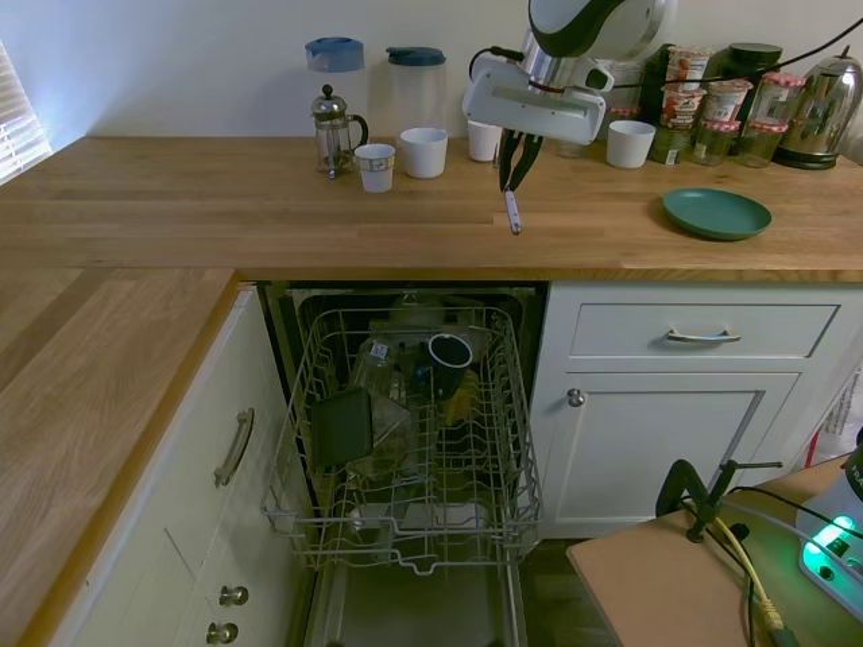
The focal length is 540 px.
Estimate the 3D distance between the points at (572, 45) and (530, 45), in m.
0.14
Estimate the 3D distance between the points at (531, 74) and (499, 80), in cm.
4.3
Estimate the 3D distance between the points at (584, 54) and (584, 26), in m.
0.05
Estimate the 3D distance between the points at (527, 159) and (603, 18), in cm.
26.9
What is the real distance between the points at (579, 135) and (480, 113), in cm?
15.0
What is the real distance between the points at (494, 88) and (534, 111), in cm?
6.7
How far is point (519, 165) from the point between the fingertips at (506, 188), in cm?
4.6
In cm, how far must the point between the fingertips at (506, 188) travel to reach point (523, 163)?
5.0
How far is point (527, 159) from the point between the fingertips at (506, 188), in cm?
5.7
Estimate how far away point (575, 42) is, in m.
0.56
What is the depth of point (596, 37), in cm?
56.2
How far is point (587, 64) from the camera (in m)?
0.69
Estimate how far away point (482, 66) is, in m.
0.72
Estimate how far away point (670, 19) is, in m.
0.60
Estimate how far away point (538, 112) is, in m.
0.75
